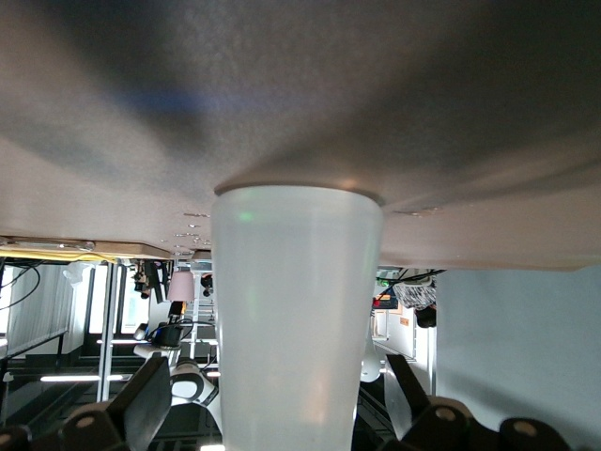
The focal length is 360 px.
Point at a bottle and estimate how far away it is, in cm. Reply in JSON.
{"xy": [296, 320], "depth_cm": 12.3}
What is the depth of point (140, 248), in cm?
51.5
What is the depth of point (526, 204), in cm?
14.2
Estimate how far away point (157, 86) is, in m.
0.061
